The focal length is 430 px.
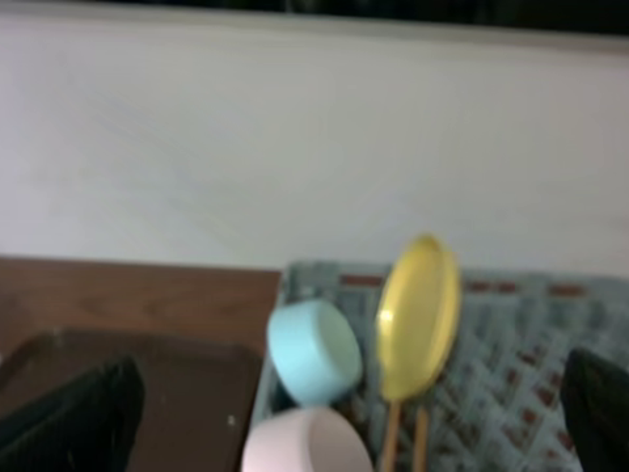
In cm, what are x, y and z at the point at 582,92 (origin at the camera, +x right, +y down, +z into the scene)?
(35.8, -19.2, 54.0)

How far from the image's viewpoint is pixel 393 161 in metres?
0.607

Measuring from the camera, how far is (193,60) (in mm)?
559

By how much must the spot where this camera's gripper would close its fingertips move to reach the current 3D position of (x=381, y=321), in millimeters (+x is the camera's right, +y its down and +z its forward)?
(76, 69, 416)

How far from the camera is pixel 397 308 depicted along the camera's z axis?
1.659ft

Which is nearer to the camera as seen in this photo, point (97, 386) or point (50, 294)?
point (97, 386)

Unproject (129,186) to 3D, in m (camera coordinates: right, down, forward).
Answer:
(-0.276, -0.074, 0.655)

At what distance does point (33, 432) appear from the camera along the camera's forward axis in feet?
0.221

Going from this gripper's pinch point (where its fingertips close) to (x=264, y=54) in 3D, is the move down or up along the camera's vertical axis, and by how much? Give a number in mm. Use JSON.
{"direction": "up", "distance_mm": 268}

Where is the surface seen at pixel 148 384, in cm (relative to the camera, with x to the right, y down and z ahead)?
(-19.3, 17.4, 51.0)

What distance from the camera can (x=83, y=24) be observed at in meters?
0.547

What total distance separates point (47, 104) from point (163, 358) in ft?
1.250

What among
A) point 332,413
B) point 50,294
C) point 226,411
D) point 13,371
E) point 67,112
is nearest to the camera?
point 332,413

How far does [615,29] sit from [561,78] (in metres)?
0.095

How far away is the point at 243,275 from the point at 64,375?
273mm

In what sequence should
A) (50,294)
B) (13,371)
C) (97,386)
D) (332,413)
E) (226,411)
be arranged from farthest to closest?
(50,294) → (13,371) → (226,411) → (332,413) → (97,386)

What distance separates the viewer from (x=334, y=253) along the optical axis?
69.3cm

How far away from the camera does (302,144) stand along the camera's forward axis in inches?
23.82

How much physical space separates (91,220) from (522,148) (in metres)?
0.661

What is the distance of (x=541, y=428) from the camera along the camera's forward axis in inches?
17.42

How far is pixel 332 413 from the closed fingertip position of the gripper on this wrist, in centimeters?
29.1

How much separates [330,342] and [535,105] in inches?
16.52

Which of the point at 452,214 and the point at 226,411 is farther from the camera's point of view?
the point at 452,214

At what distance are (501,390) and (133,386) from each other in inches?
19.27

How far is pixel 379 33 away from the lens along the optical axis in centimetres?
52.7

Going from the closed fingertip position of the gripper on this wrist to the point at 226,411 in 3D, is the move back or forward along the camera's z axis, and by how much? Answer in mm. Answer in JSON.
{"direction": "forward", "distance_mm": 386}

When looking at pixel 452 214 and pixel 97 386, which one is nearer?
pixel 97 386
